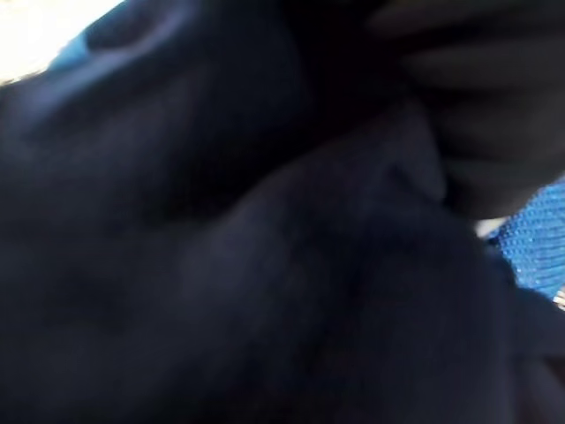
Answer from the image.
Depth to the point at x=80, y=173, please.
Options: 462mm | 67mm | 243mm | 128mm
67mm
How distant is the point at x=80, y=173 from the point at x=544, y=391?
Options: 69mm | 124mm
124mm
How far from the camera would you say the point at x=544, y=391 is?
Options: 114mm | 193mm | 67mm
67mm
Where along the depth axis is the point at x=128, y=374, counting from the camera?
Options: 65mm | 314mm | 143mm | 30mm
65mm
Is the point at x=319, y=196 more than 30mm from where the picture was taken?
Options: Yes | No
Yes
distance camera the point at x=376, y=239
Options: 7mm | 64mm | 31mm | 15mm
64mm
